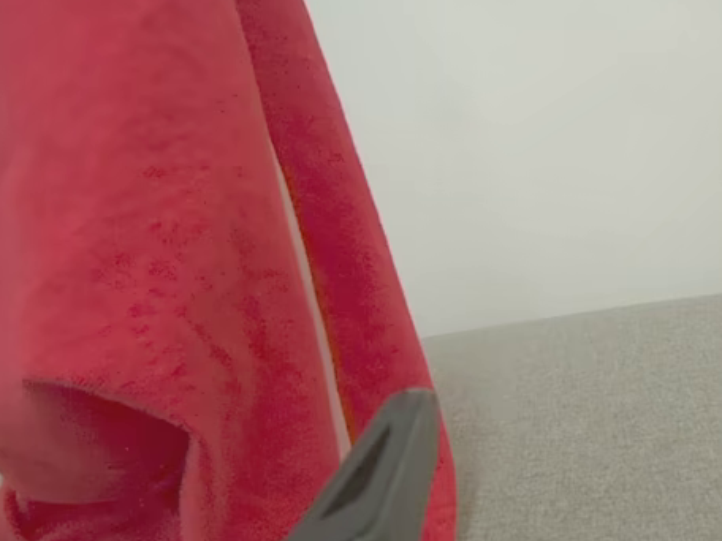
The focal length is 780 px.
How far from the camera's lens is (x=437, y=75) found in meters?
0.566

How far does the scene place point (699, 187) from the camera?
53.5 centimetres

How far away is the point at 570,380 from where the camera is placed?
357 millimetres

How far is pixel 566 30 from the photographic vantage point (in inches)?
20.81

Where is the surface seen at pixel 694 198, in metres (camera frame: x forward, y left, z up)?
(0.539, -0.238, 0.056)

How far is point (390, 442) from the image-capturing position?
0.096m

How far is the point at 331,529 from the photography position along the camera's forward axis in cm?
8.4

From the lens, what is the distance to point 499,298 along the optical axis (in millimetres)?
614

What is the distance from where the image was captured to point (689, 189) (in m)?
0.538

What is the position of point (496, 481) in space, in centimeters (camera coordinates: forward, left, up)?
(29.9, -5.0, -8.2)

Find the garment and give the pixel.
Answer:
(113,236)

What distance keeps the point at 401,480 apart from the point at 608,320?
13.70 inches
